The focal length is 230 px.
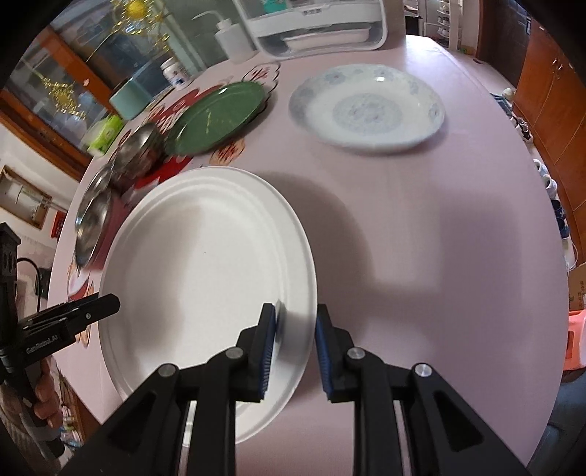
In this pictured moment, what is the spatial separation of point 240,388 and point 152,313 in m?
0.147

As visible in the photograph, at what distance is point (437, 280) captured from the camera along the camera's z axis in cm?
15.0

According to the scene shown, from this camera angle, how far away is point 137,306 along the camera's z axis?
17.1cm

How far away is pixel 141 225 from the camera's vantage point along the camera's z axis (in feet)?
0.609

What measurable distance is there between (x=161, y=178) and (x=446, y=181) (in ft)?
1.234

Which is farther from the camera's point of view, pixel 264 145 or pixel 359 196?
pixel 264 145

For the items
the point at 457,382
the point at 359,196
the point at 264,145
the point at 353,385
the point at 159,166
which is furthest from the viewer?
the point at 159,166

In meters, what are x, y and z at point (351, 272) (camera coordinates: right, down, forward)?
(0.045, 0.016, 0.173)

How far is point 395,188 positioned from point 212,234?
163 mm

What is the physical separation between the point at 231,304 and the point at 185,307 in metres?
0.044

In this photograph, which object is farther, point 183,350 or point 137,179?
point 137,179

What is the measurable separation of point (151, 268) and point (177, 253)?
36mm

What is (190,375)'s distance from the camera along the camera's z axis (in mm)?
69

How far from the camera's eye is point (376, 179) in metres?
0.192

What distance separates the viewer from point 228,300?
148mm

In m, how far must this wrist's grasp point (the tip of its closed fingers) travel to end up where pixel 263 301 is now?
0.024

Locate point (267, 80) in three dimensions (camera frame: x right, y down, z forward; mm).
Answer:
(-47, -302, 308)

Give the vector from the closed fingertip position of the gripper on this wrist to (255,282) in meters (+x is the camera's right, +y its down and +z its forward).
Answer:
(-0.026, -0.017, 0.016)

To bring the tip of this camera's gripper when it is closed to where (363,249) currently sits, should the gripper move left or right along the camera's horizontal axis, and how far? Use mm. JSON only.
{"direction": "right", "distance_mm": 56}

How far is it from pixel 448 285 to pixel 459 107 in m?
0.247

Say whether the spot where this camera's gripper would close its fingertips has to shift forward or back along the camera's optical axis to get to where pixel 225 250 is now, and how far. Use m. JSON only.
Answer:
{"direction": "forward", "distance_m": 0.031}

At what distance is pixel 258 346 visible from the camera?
84mm

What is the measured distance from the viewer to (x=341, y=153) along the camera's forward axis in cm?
21.2

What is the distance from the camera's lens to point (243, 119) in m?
0.268

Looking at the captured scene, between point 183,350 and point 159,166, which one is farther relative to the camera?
point 159,166

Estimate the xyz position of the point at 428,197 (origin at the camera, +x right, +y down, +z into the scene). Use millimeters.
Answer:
(122, -50, 172)

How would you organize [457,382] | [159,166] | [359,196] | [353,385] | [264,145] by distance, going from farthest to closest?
[159,166]
[264,145]
[359,196]
[457,382]
[353,385]
